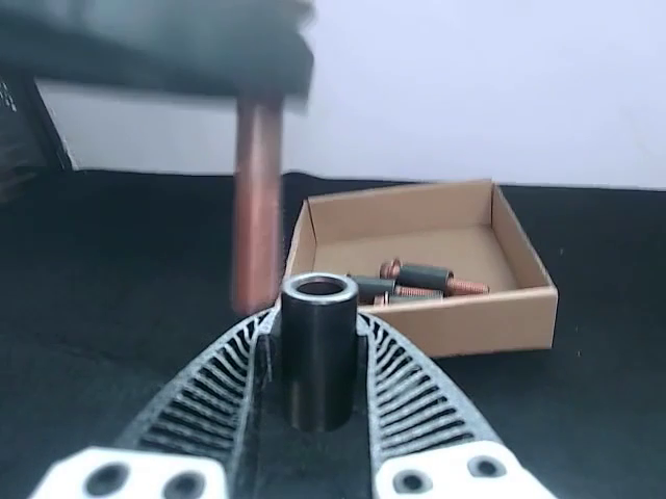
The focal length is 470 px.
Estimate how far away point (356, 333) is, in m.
0.120
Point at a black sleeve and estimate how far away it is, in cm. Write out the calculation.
Location: (318, 347)
Endpoints: (319, 272), (319, 431)
Apparent span = 431 - 272 = 159 px
True span ≈ 4.1 cm
Depth = focal length * true span / apparent span = 470 * 4.1 / 159 = 12.1 cm
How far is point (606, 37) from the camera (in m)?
0.371
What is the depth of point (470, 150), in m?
0.456
